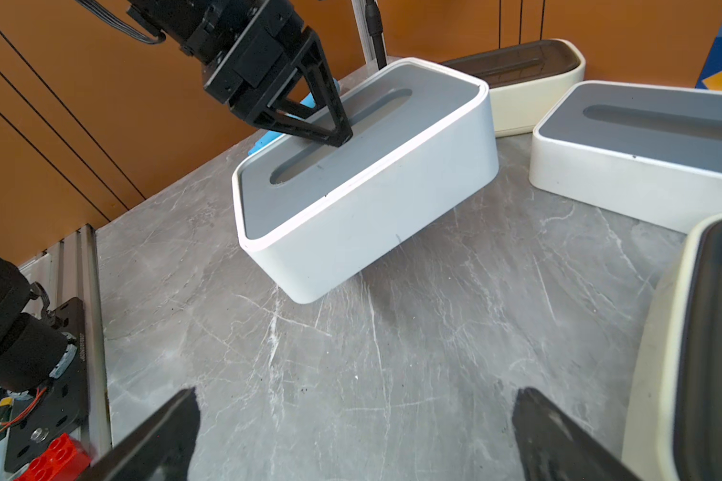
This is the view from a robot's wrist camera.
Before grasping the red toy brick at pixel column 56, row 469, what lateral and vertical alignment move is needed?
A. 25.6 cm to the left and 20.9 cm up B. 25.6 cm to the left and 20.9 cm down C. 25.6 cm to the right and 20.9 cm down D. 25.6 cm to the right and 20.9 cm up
B.
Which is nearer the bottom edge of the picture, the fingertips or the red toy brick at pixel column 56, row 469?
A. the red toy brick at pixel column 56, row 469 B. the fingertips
A.
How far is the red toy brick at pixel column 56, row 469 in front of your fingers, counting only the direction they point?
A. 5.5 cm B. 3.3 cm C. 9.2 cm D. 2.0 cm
C.
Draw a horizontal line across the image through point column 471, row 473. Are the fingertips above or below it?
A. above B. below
A.
